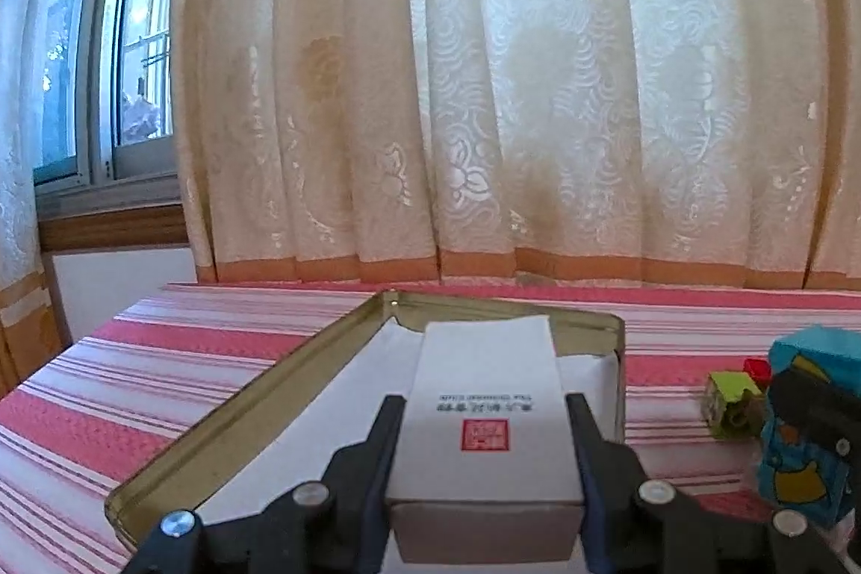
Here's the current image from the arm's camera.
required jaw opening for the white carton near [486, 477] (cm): 3.9
